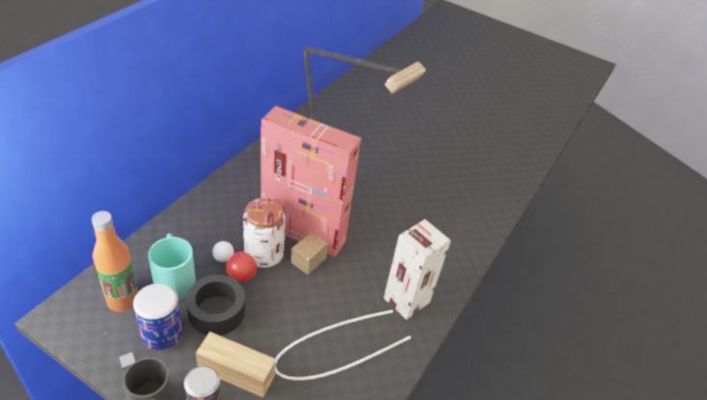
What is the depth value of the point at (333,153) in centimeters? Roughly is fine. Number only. 111
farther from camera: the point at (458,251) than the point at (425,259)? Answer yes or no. Yes
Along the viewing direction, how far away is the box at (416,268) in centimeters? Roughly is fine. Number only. 110
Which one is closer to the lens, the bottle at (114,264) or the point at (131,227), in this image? bottle at (114,264)
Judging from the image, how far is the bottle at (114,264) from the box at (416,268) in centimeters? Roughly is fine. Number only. 54
